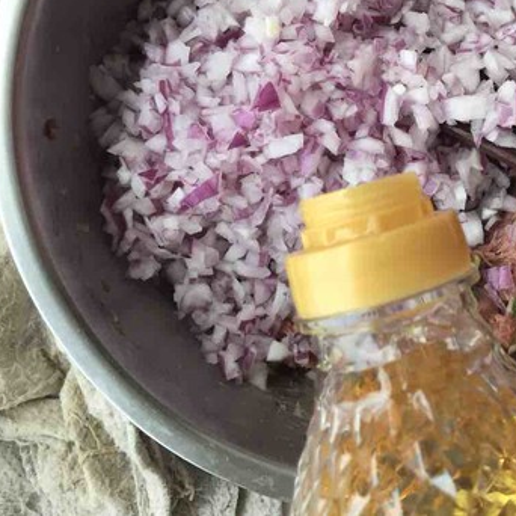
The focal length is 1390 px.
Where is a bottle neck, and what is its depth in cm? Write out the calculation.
Pixel: (402, 329)
Opposite edges: (320, 346), (477, 314)
Apparent size = √((477 - 320)² + (346 - 314)²) = 160 px
Physical size ≈ 3.9 cm
Distance from the camera = focal length · physical size / apparent size = 1390 · 3.9 / 160 = 33.9 cm
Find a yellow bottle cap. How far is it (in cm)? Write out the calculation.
Pixel: (373, 248)
Opposite edges: (288, 273), (459, 224)
Apparent size = √((459 - 288)² + (273 - 224)²) = 178 px
Physical size ≈ 4.0 cm
Distance from the camera = focal length · physical size / apparent size = 1390 · 4.0 / 178 = 31.2 cm
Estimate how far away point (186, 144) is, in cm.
42.3
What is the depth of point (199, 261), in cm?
43.0
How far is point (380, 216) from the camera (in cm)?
31.8
